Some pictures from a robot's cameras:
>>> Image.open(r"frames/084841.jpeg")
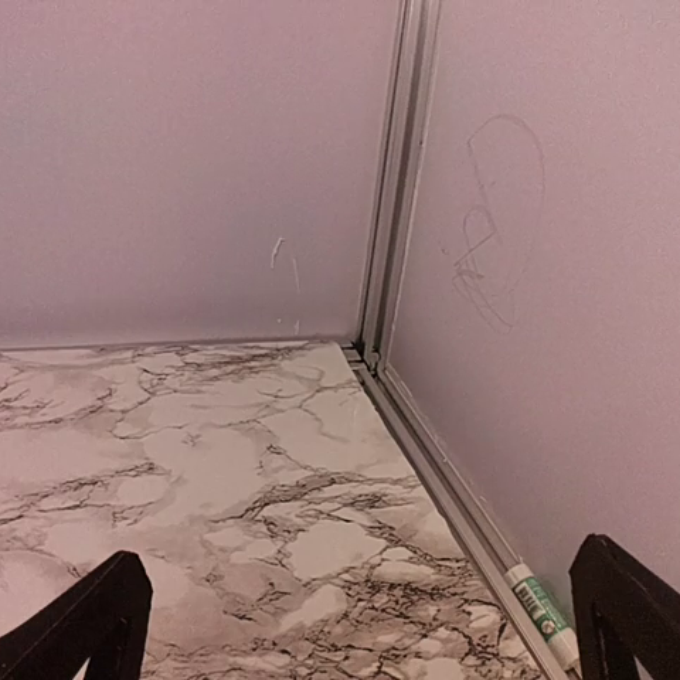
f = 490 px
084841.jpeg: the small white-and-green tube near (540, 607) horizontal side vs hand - Right
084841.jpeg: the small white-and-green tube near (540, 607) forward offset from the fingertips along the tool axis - 0.082 m
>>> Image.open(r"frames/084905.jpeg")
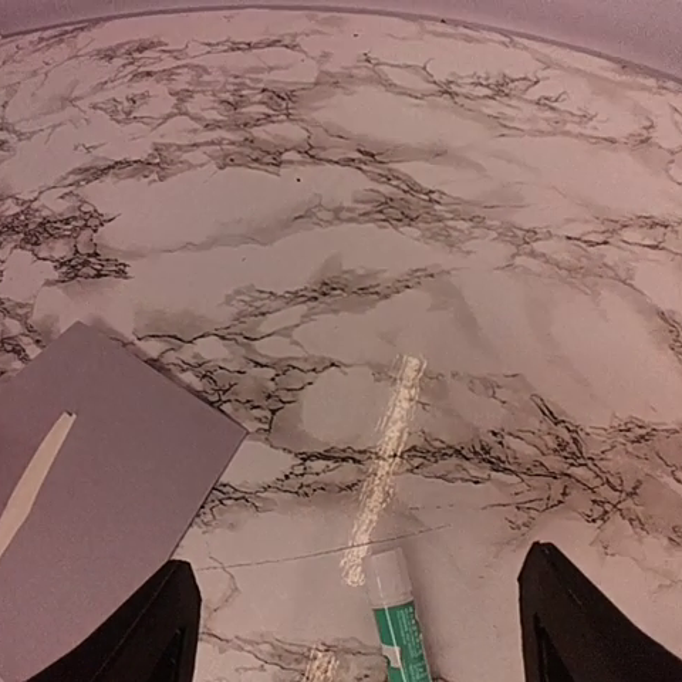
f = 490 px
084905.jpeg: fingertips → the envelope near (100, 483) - 0.205 m
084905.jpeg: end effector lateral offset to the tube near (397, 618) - Right 0.022 m
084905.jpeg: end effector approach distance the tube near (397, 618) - 0.056 m
